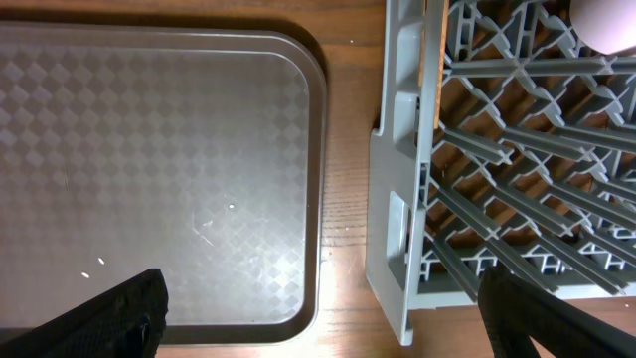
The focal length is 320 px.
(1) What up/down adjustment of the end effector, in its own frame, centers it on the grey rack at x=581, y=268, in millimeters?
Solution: down 112
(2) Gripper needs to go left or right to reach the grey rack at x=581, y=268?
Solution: right
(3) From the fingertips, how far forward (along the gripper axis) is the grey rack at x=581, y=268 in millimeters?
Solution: 146
